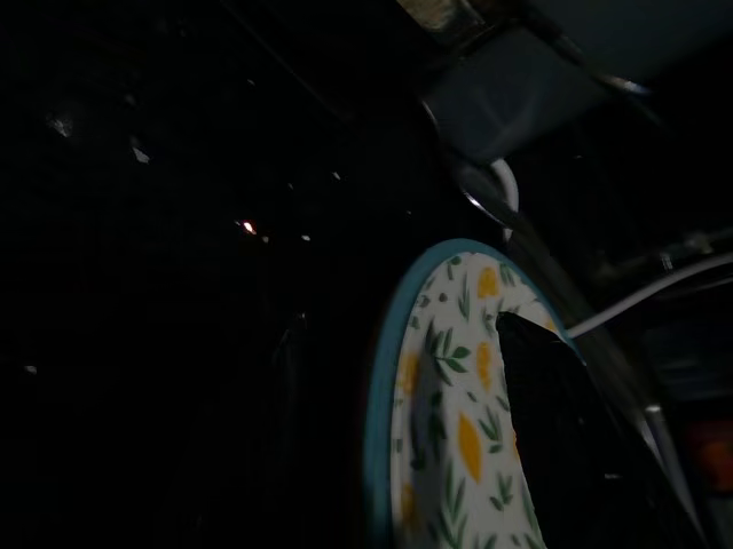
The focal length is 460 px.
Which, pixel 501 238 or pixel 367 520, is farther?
pixel 501 238

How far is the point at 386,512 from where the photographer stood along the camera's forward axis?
3.66 inches

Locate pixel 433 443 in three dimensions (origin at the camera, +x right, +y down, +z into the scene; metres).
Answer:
(0.016, 0.042, 0.116)

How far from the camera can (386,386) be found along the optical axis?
10.6cm

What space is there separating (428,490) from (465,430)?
0.073 ft

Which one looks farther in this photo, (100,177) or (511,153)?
(511,153)

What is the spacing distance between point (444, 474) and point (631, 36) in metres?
0.224

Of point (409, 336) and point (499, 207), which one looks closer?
point (409, 336)

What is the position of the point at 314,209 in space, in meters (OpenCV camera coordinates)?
(-0.020, -0.024, 0.162)

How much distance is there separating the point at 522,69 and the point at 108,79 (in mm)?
198

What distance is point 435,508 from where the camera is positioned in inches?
4.29

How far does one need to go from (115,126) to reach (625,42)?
231mm

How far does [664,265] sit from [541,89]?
367mm

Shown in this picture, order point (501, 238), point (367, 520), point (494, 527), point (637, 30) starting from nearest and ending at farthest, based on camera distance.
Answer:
point (367, 520) → point (494, 527) → point (637, 30) → point (501, 238)

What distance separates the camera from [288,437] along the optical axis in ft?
0.283

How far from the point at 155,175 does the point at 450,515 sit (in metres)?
0.115

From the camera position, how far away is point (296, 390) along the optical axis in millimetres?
97

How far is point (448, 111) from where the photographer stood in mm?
268

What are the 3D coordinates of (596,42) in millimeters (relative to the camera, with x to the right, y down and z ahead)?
(112, -116, 223)

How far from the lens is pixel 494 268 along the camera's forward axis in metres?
0.193

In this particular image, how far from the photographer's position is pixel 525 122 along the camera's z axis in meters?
0.264

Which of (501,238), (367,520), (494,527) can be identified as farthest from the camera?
(501,238)

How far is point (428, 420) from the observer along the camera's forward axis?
0.117 meters
